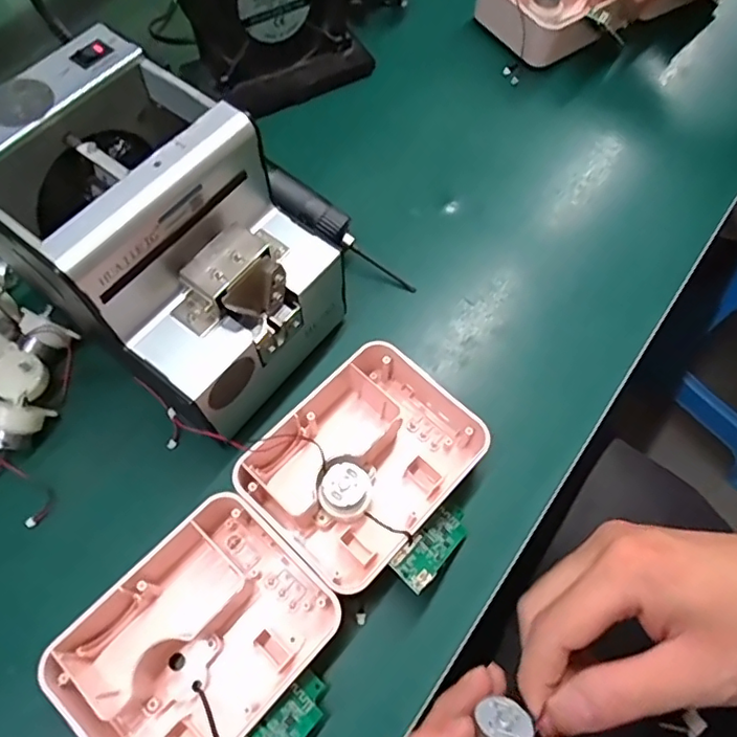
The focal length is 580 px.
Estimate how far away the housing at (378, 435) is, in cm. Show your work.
Edge pixels: (440, 385), (286, 541)
Actual span ≈ 13.3 cm
Span in the image = √((440 − 286)² + (541 − 385)²) = 219 px
Distance = focal length × actual span / span in the image = 580 × 13.3 / 219 = 35.2 cm
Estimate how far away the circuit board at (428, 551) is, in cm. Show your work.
Edge pixels: (462, 513), (400, 579)
Actual span ≈ 5.2 cm
Span in the image = √((462 − 400)² + (579 − 513)²) = 91 px
Distance = focal length × actual span / span in the image = 580 × 5.2 / 91 = 33.1 cm
